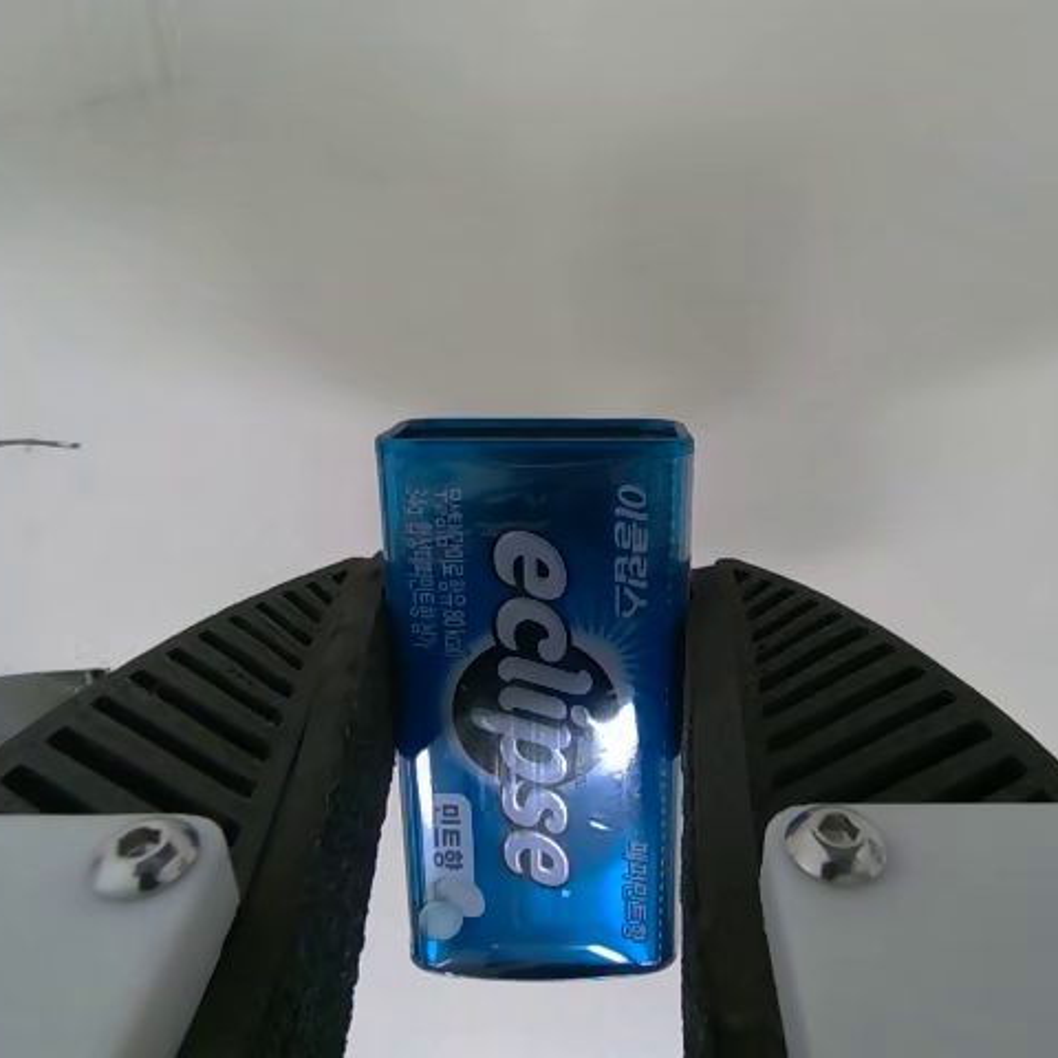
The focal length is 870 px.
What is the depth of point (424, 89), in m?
0.179
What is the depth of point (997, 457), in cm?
18.2
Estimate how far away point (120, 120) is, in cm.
18.5
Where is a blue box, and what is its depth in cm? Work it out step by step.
Location: (538, 556)
Endpoints: (534, 419), (534, 977)
Span in pixels = 977 - 419 = 558 px
True span ≈ 7.4 cm
Depth = focal length · true span / span in pixels = 870 · 7.4 / 558 = 11.5 cm
